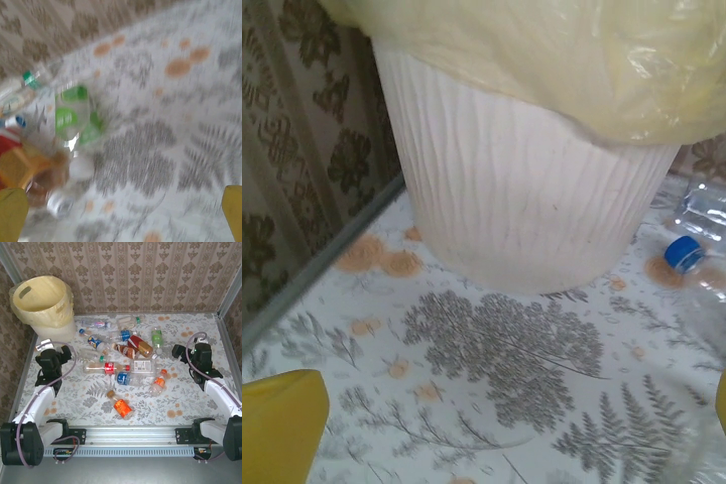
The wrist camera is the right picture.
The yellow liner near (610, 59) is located 0.135 m from the end effector's fingertips.
